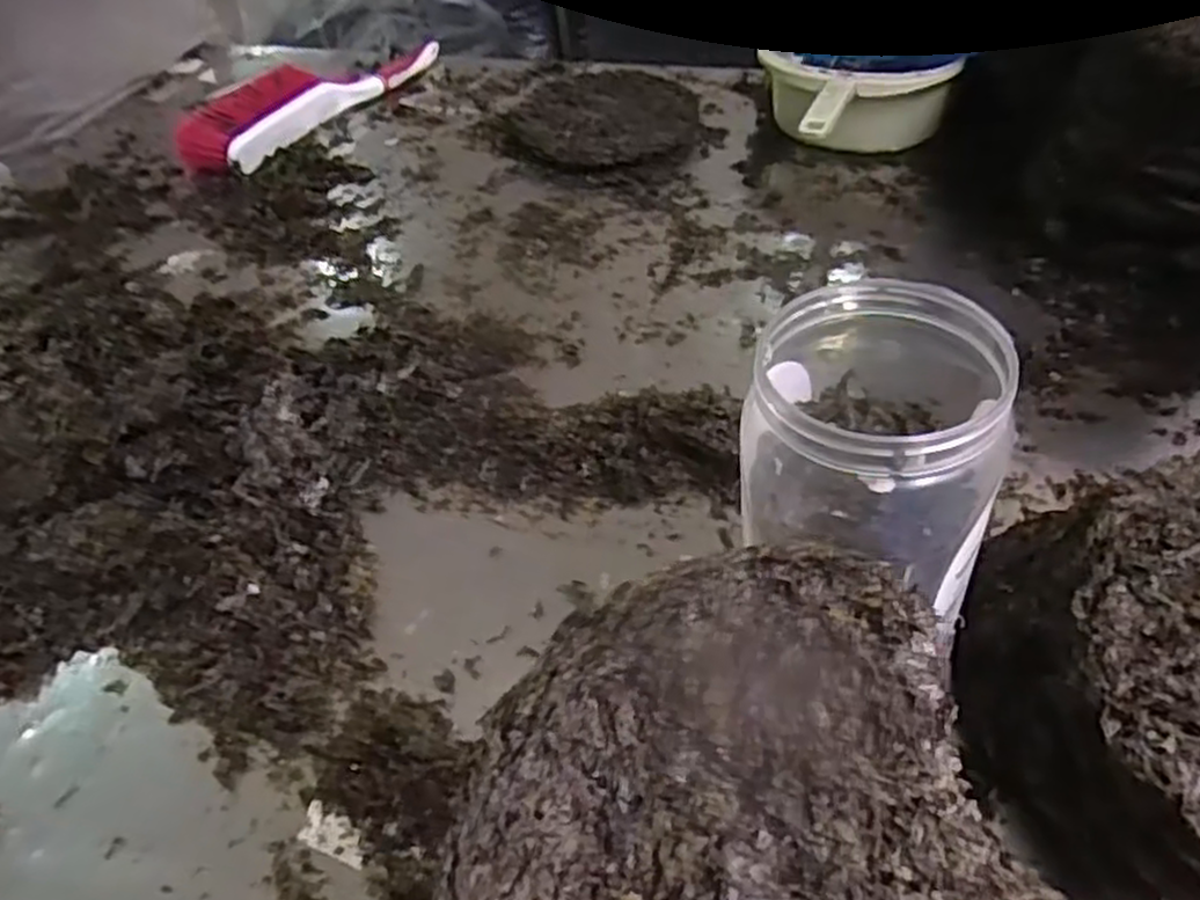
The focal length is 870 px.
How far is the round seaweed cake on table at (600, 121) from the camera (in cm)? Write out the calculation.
Edge pixels: (501, 127), (699, 114)
Actual size parallel to the image plane ≈ 22.3 cm
Apparent size = √((699 - 501)² + (127 - 114)²) = 198 px
Depth = focal length · actual size / apparent size = 870 · 22.3 / 198 = 98.0 cm
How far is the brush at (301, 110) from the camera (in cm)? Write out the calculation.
Edge pixels: (198, 172), (429, 40)
Actual size parallel to the image plane ≈ 32.3 cm
Apparent size = √((429 - 198)² + (172 - 40)²) = 266 px
Depth = focal length · actual size / apparent size = 870 · 32.3 / 266 = 105.6 cm
